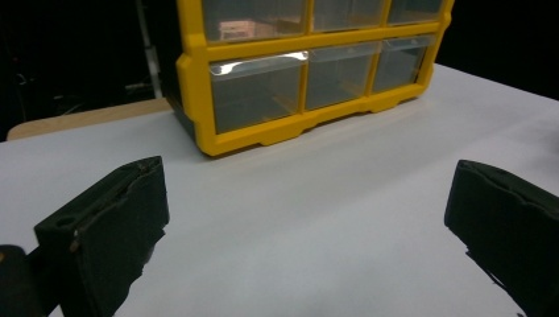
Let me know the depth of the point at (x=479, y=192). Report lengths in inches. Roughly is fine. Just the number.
3
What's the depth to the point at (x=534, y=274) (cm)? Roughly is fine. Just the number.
6
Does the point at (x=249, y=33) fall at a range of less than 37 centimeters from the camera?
yep
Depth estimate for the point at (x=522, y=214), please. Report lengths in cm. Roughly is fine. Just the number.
6
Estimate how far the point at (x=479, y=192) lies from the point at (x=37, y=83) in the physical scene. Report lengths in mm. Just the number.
1710
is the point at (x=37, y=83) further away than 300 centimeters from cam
nope
